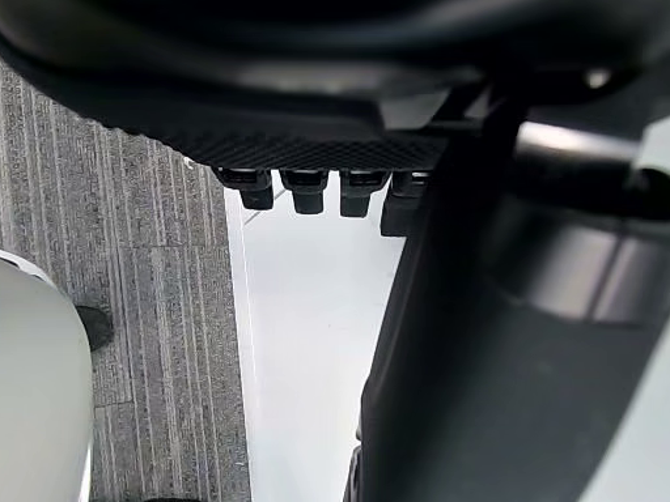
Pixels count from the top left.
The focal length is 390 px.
depth reading for the striped floor at [152, 275]:
57 cm
d(the striped floor at [152, 275], pixel [157, 399]):
18 cm
foreground pick, pixel [70, 179] vs pixel [562, 418]:
pixel [562, 418]
pixel [251, 395] distance to camera:
53 cm
pixel [126, 272] distance to camera:
55 cm
pixel [217, 449] depth from viewpoint:
57 cm
pixel [157, 399] distance to camera:
54 cm
measured distance pixel [28, 195] to pixel [126, 272]:
16 cm
